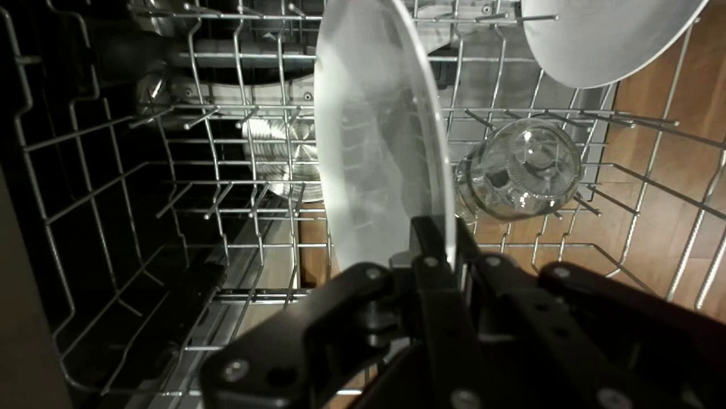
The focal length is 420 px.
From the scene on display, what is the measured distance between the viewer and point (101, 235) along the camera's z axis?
0.374 m

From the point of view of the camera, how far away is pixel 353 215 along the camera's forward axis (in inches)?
10.26

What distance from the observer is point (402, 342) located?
0.130 m

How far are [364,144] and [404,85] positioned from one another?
0.055 m

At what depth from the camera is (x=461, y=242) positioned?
14.7cm

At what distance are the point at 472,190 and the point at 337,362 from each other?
10.81 inches

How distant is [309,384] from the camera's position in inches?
3.52

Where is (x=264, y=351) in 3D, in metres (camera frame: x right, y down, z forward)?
(-0.022, 0.032, 0.090)

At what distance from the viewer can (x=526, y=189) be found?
0.312m

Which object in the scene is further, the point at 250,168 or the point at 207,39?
the point at 250,168

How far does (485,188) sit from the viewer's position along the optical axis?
34.2cm

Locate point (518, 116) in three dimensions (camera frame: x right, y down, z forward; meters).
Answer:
(0.158, -0.092, 0.430)

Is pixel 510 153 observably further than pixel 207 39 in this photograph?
No

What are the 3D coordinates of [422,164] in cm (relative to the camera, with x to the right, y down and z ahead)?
(2.5, -1.8, 18.3)

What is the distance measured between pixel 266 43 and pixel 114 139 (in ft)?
0.557

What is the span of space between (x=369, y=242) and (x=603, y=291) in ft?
0.493

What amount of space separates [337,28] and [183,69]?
263 millimetres

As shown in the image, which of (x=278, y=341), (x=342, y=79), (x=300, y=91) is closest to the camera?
(x=278, y=341)

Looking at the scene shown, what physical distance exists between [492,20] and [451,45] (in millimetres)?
44

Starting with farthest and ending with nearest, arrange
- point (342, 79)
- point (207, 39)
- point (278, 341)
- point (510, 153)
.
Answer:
1. point (207, 39)
2. point (510, 153)
3. point (342, 79)
4. point (278, 341)

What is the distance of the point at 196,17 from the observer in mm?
398

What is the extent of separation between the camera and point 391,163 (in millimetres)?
212

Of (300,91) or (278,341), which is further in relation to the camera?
(300,91)
